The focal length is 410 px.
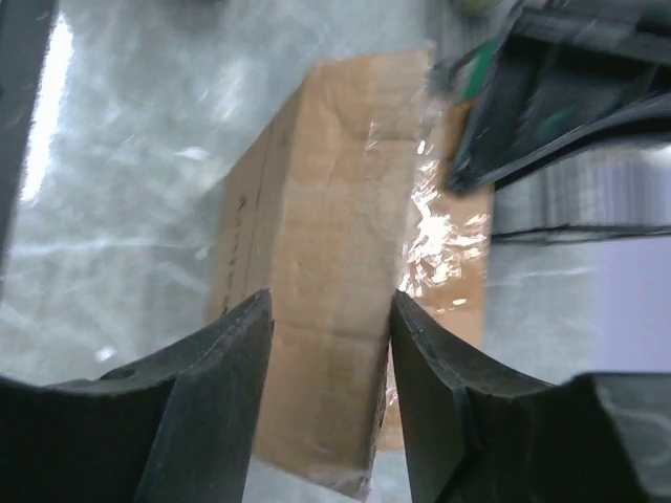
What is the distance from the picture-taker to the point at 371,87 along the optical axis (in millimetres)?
160

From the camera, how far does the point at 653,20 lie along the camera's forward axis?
172mm

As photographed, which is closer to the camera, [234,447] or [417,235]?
[234,447]

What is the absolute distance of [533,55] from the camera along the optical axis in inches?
7.51

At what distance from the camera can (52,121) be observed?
12.27 inches

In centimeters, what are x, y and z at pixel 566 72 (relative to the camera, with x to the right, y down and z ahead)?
(10.4, -8.2, 18.9)

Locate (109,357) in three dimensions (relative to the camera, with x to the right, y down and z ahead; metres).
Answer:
(-0.184, 0.085, 0.321)

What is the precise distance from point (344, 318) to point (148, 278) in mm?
250

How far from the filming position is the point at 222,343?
0.314 ft

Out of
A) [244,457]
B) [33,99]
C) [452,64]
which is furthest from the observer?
[452,64]

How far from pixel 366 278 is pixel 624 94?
0.477 feet

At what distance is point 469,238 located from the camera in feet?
0.690

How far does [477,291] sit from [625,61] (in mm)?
120

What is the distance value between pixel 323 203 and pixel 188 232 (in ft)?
0.772

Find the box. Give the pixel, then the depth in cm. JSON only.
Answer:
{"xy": [336, 253], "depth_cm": 15.1}

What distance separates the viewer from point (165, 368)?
0.080m

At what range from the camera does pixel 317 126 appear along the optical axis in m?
0.161

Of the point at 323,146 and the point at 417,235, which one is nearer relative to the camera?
the point at 323,146
